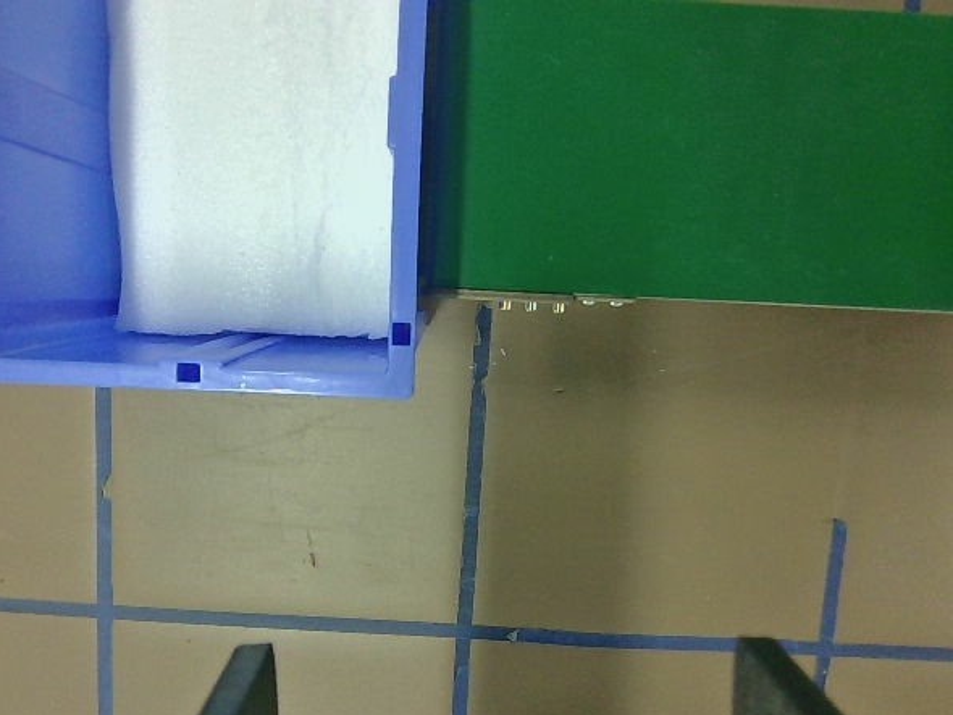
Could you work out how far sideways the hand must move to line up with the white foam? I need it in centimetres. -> 12.1 cm left
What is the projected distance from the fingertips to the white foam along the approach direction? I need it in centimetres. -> 28.1 cm
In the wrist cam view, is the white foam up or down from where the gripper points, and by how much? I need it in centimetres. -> 18.7 cm up
